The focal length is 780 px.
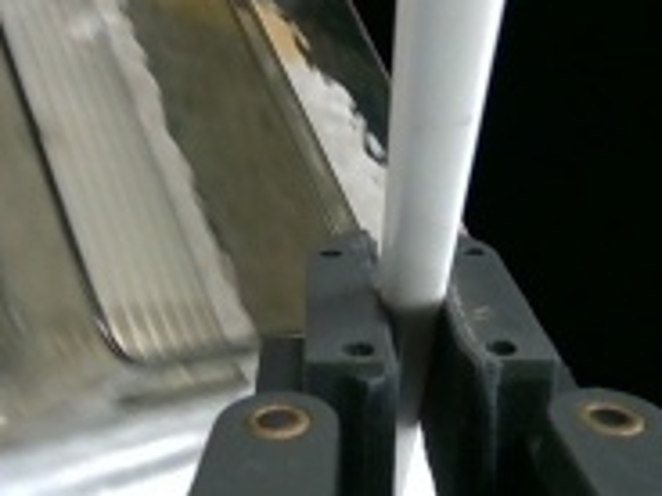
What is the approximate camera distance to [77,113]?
36.3 cm

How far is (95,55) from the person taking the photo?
0.400 meters

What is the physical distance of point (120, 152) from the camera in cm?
37.5

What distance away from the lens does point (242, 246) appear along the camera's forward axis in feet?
1.218

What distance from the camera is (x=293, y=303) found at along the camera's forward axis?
35.6 cm

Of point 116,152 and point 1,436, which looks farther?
point 116,152

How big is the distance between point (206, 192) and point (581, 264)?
3.118 ft

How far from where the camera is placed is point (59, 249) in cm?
20.9

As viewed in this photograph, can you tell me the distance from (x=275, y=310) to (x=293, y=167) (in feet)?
0.220

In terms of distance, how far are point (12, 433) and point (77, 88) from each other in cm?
19.1

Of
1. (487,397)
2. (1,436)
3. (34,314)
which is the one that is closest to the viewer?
(487,397)

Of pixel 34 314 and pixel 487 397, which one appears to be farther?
pixel 34 314

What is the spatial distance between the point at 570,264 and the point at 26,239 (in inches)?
43.71

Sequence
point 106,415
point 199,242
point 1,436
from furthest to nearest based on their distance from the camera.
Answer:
point 199,242 > point 106,415 > point 1,436

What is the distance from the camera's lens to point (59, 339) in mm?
209

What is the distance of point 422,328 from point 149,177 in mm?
311

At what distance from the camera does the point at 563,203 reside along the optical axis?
4.028 ft

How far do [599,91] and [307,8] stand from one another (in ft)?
2.545

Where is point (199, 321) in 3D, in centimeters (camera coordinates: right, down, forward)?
(-6.0, 3.4, 36.1)

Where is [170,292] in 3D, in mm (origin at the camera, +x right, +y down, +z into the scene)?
(-72, 20, 353)

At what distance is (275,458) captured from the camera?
0.213 feet

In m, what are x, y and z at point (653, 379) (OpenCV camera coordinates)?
(0.487, 0.199, 1.179)
